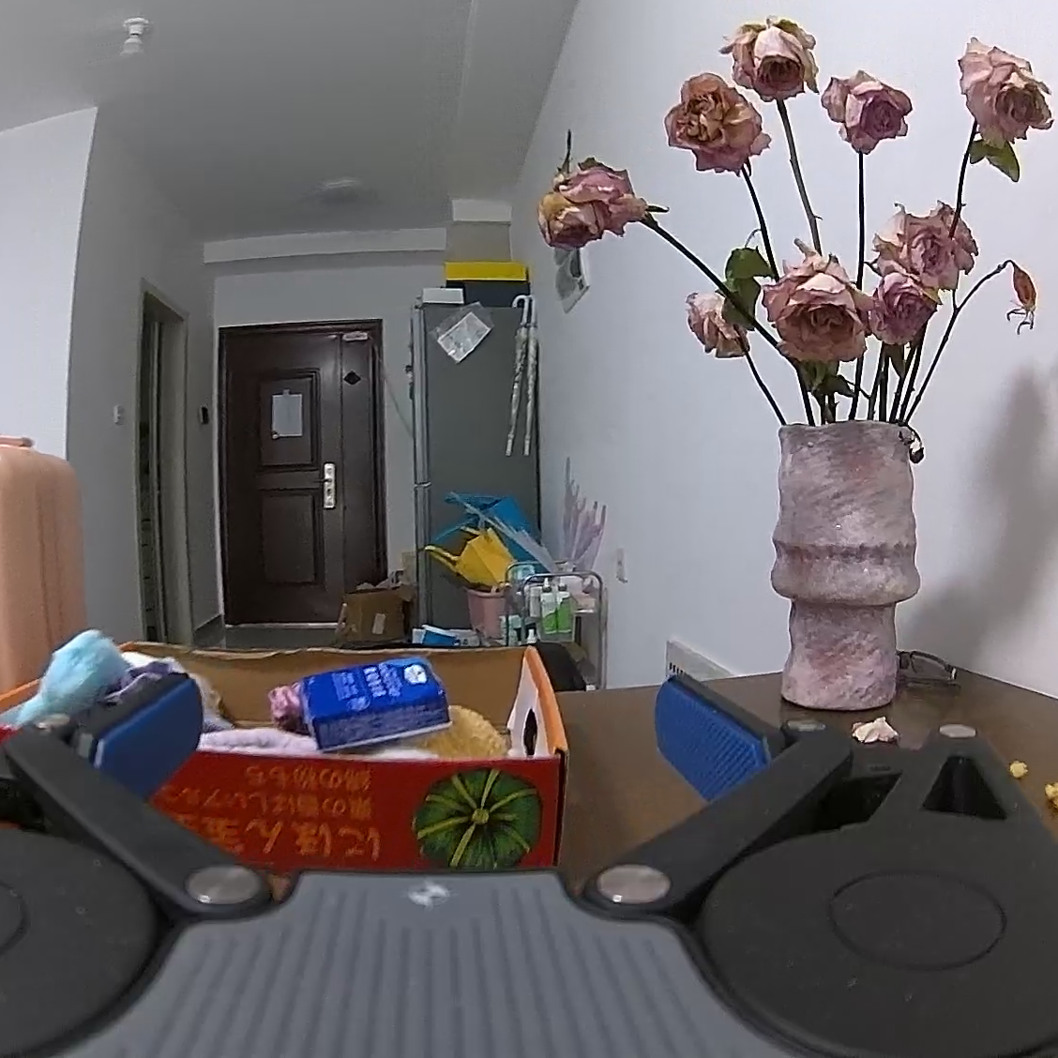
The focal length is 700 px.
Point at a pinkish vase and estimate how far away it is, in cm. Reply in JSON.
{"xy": [844, 566], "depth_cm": 48.4}
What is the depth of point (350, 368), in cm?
480.6
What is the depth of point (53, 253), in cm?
251.8
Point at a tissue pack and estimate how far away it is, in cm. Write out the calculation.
Pixel: (375, 701)
Endpoints: (299, 717), (444, 690)
Size in pixels = sqrt((444 - 299)**2 + (717 - 690)**2) = 147 px
True size ~ 7.8 cm
Depth = focal length * true size / size in pixels = 700 * 7.8 / 147 = 37.1 cm
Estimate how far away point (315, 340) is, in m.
4.799
